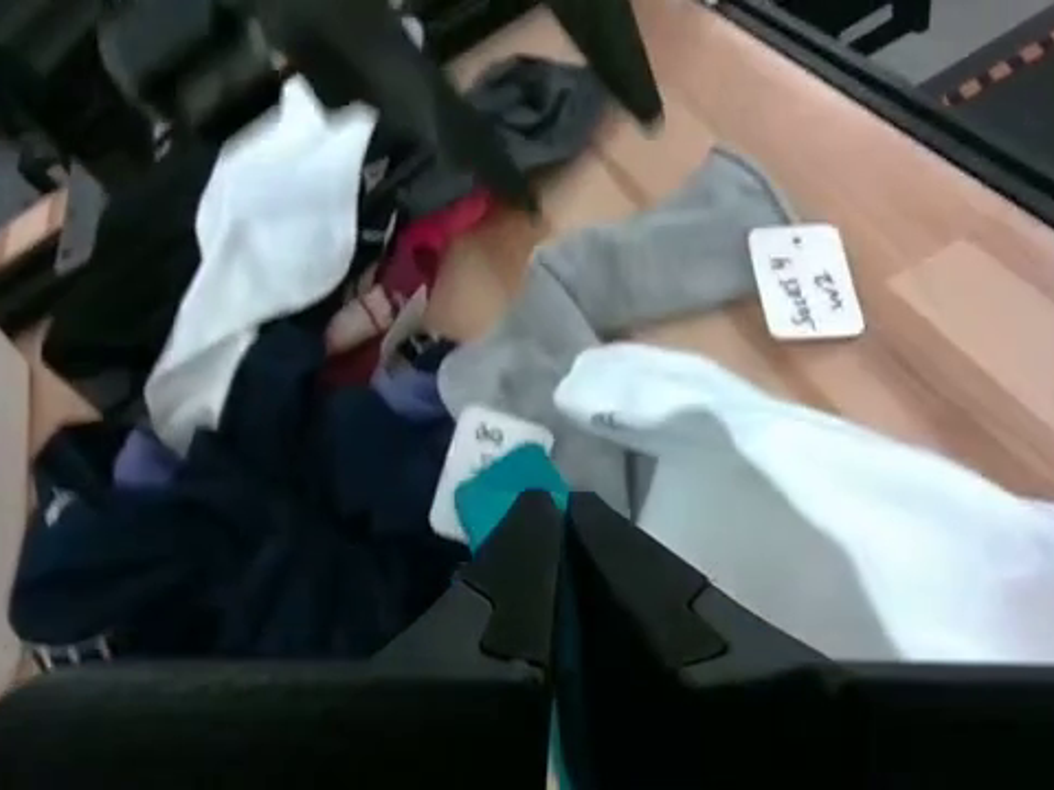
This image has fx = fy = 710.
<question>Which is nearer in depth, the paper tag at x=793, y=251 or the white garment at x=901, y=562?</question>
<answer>The white garment is closest.</answer>
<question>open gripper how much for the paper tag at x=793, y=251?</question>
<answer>My estimate is 3.4 centimetres.</answer>
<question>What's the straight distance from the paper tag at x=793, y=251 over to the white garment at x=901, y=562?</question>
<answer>About 13.8 centimetres, straight-line.</answer>
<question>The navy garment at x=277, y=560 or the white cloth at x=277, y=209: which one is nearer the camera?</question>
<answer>Closer: the navy garment</answer>
